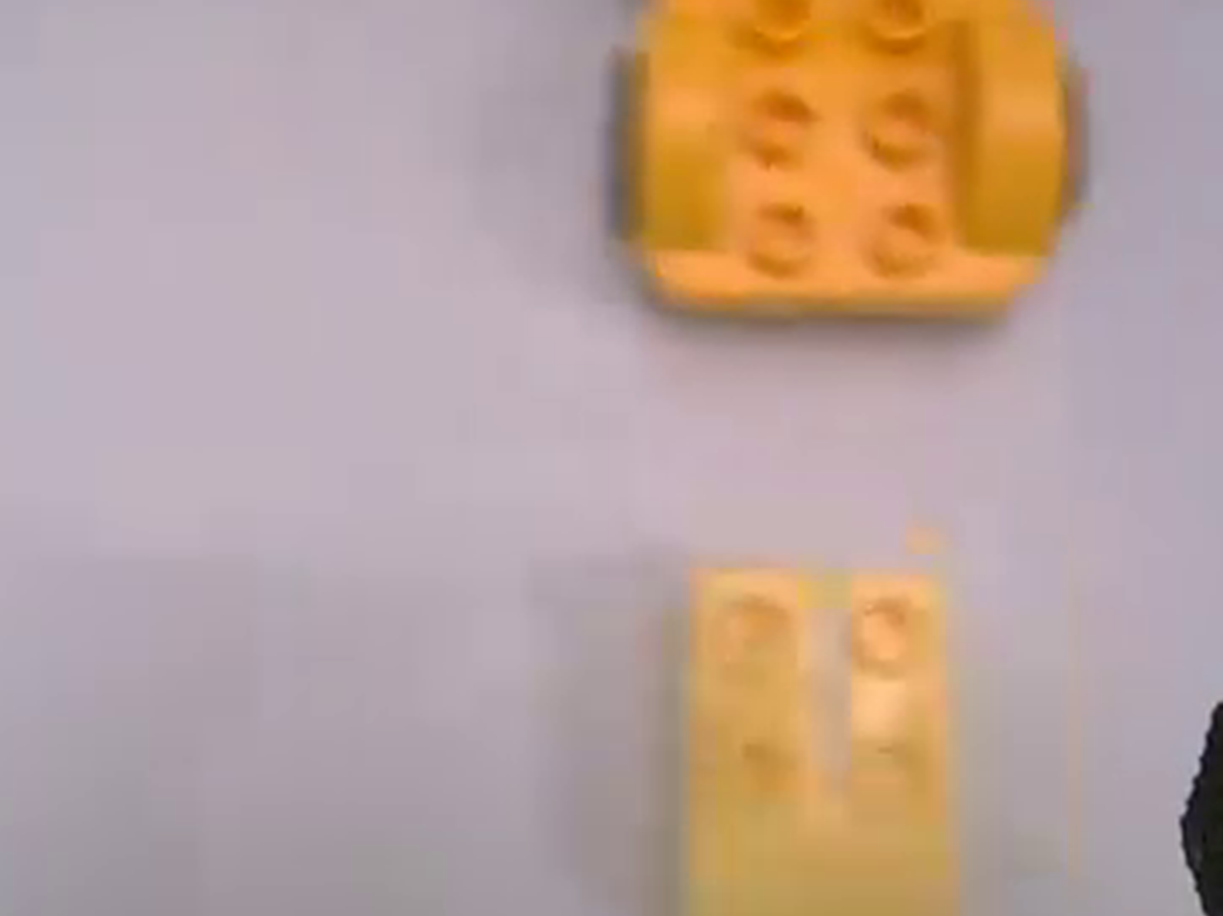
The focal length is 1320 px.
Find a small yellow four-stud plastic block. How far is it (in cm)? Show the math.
Location: (815, 697)
Edges: (685, 765), (956, 771)
Span in pixels = √((956 - 685)² + (771 - 765)²) = 271 px
Actual span ≈ 3.2 cm
Depth = focal length × actual span / span in pixels = 1320 × 3.2 / 271 = 15.6 cm
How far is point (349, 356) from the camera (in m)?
0.198
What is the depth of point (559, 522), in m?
0.188
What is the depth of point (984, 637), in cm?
17.9
